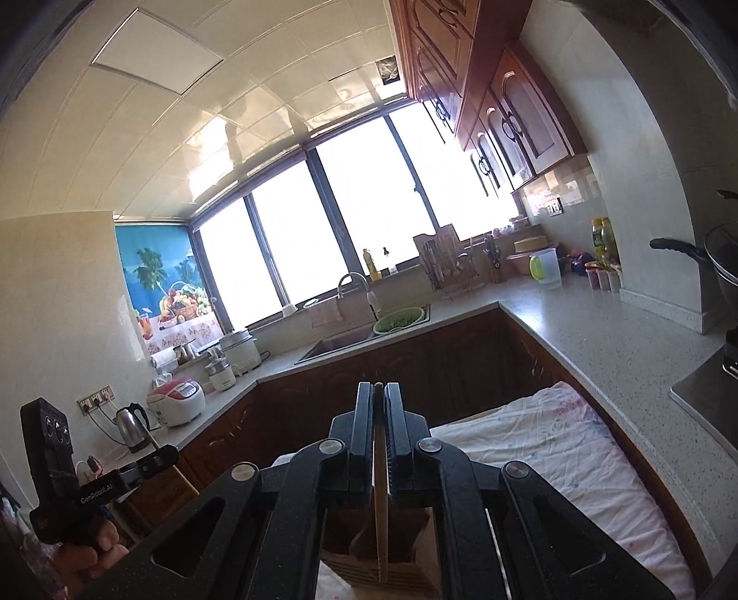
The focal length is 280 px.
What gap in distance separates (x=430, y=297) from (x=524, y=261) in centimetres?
64.0

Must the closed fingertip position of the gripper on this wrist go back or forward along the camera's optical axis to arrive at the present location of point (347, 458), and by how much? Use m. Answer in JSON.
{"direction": "back", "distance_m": 0.051}

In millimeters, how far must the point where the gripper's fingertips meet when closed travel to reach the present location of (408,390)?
1356

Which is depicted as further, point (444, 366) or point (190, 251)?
point (190, 251)

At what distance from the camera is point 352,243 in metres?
2.047

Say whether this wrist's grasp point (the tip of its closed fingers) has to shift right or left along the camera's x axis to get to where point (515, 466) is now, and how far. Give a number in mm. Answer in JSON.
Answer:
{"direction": "right", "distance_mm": 39}

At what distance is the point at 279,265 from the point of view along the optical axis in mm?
2215

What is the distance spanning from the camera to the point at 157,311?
5.444 ft

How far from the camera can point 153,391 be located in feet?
3.678

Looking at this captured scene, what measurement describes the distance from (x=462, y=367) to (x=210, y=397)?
1.477m

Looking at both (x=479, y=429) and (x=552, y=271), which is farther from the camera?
(x=552, y=271)

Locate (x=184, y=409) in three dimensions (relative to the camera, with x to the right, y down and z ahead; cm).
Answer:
(-93.4, 45.0, 111.1)

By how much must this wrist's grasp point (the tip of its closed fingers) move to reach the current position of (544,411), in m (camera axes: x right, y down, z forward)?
(0.345, 0.156, 0.352)

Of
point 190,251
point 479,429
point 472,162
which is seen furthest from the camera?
point 190,251

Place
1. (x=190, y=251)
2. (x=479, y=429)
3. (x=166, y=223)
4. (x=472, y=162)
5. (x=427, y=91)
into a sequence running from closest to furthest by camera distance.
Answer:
(x=479, y=429) → (x=427, y=91) → (x=472, y=162) → (x=166, y=223) → (x=190, y=251)

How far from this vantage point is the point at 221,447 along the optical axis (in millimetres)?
1149

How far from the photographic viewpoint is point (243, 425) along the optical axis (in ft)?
4.446

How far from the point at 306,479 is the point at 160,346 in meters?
2.169

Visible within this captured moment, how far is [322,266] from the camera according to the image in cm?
215.1

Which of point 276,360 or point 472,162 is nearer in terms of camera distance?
point 472,162

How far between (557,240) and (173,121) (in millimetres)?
2249

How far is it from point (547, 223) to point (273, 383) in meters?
1.939

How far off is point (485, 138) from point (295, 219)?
60.23 inches

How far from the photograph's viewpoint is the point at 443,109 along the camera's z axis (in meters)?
1.190

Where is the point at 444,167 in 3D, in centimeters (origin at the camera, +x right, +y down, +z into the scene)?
(50.2, -108.2, 181.2)

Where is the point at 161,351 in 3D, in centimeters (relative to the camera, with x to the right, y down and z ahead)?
(-144.2, 23.5, 151.1)

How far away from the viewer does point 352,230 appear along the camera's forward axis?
2037 mm
